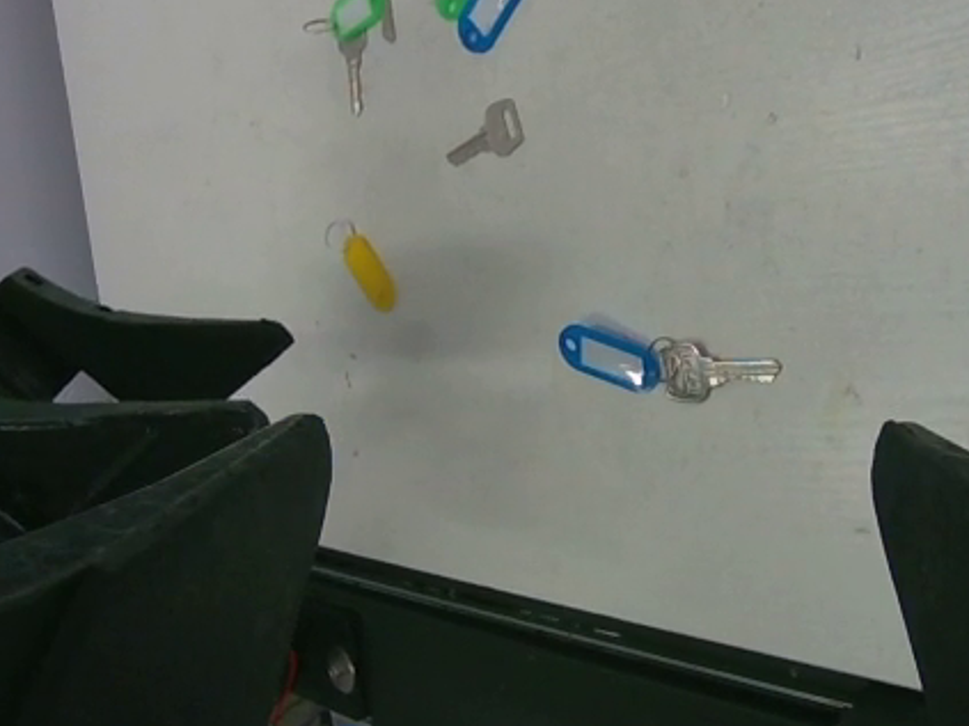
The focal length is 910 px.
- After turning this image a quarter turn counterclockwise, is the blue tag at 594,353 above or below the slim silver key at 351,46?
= above
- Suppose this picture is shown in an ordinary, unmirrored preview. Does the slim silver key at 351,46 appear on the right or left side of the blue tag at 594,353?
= left
